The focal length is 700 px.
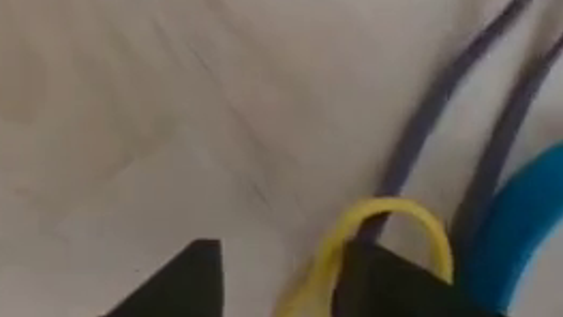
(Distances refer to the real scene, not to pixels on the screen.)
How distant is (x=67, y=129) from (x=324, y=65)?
0.128 feet

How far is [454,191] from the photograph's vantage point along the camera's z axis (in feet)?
0.386

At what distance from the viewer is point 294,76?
104mm

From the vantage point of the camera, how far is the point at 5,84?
0.305 feet

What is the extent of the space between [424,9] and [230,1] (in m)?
0.030

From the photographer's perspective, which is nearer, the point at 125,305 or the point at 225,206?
the point at 125,305

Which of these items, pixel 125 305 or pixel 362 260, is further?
pixel 362 260

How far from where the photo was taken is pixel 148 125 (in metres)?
0.100

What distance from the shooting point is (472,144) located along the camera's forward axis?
0.115 m

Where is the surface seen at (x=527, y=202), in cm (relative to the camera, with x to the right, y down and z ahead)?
(3.9, 0.7, 11.4)

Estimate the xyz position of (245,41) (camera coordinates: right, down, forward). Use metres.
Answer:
(-0.006, -0.017, 0.100)

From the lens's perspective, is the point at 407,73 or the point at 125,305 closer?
the point at 125,305

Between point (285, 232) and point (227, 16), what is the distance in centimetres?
3.6

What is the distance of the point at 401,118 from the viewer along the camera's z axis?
11.1 cm

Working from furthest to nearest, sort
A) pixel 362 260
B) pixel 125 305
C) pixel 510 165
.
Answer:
pixel 510 165, pixel 362 260, pixel 125 305

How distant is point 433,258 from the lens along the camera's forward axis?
117mm

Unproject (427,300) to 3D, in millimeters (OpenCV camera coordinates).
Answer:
(17, 17, 84)

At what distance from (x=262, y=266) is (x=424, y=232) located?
0.027m

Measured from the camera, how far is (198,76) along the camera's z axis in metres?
0.100

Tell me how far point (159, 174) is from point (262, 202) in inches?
0.67

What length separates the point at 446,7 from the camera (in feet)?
0.348

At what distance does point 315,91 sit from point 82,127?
0.035 meters

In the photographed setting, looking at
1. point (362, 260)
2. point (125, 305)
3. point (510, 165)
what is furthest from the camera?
point (510, 165)
